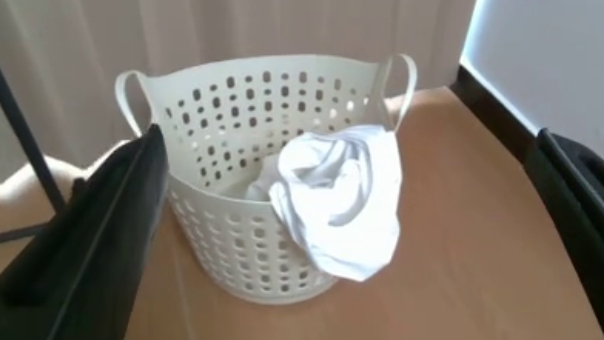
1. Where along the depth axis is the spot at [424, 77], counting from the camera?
1.368 m.
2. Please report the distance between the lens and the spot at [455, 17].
1.258 m.
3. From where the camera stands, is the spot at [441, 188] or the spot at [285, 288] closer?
The spot at [285, 288].
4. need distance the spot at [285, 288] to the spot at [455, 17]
0.818 m.
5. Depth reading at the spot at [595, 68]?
0.969 m.
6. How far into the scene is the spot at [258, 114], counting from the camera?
1.029 m.
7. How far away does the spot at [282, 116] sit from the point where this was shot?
1.041 m.
